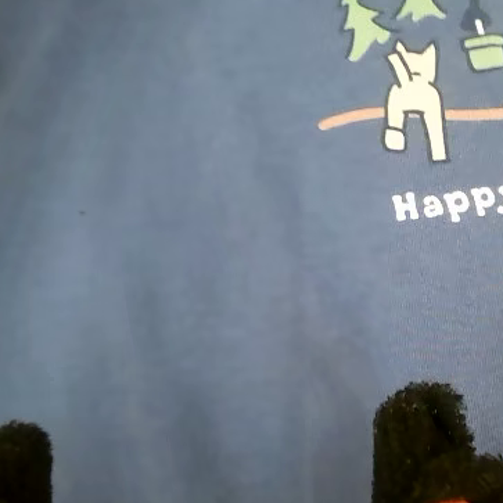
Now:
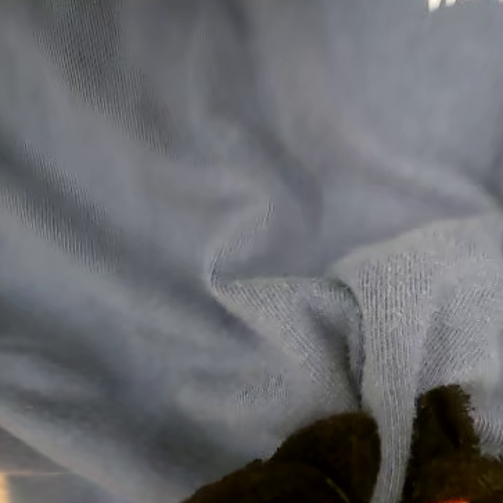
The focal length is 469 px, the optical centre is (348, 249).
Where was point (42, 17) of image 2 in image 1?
[57, 171]
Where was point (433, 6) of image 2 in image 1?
[400, 218]
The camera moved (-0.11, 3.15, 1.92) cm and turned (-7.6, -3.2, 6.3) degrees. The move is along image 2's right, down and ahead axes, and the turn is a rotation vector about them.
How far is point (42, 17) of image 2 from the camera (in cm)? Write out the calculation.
In image 1: (57, 171)
Lens distortion: small
Corrected for the turn = (57, 171) rotated by (7.6, 3.2, -6.3) degrees = (75, 140)
Disparity in y = 140 - 17 = 123 px
Pixels from centre = 140 - 249 = -109 px
Depth = (focal length * move down - pixels from centre * move ahead) / disparity = (469 * 3.15 - (-109) * 1.92) / 123 = (1477.35 - (-209.28)) / 123 = 1686.63 / 123 = 13.7 cm
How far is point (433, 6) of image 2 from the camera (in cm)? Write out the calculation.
In image 1: (400, 218)
Lens distortion: small
Corrected for the turn = (400, 218) rotated by (7.6, 3.2, -6.3) degrees = (421, 147)
Disparity in y = 147 - 6 = 141 px
Pixels from centre = 147 - 249 = -102 px
Depth = (focal length * move down - pixels from centre * move ahead) / disparity = (469 * 3.15 - (-102) * 1.92) / 141 = (1477.35 - (-195.84)) / 141 = 1673.19 / 141 = 11.9 cm
